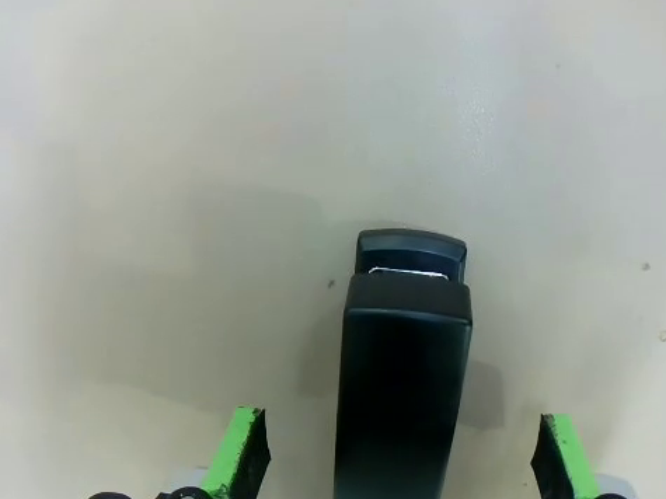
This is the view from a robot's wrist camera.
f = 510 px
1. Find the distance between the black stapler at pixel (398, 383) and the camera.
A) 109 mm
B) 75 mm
A
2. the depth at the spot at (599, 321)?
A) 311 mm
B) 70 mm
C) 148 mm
C
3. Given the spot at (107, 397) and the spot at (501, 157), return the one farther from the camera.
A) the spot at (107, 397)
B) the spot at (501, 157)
A
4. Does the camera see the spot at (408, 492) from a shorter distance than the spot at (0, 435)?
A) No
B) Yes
B
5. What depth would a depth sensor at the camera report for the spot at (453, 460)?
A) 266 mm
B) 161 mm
B
